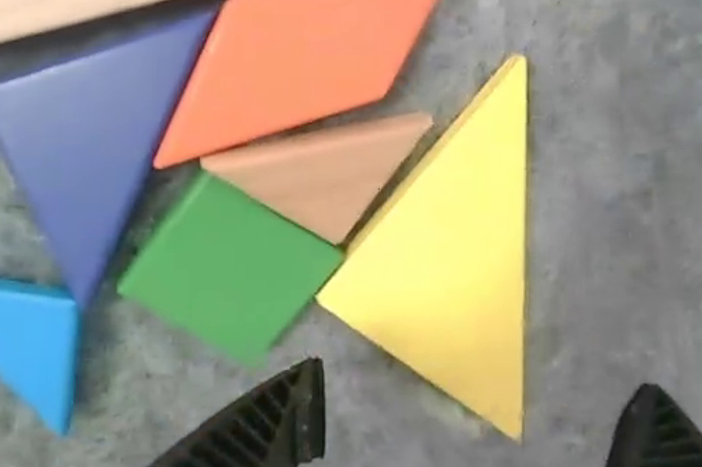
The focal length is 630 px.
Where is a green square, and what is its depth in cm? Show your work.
Position in the image: (228, 266)
Edges: (155, 228), (300, 311)
Apparent size = sqrt((300 - 155)**2 + (311 - 228)**2) = 167 px
True size ~ 3.7 cm
Distance = focal length * true size / apparent size = 630 * 3.7 / 167 = 14.0 cm
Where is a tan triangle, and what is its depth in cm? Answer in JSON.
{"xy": [322, 169], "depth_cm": 13.7}
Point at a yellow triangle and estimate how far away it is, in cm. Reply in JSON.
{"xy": [456, 259], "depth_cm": 15.1}
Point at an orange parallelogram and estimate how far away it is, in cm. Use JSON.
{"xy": [317, 48], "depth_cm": 12.8}
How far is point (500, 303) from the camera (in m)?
0.16
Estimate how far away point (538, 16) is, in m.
0.14
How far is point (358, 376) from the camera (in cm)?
16.5
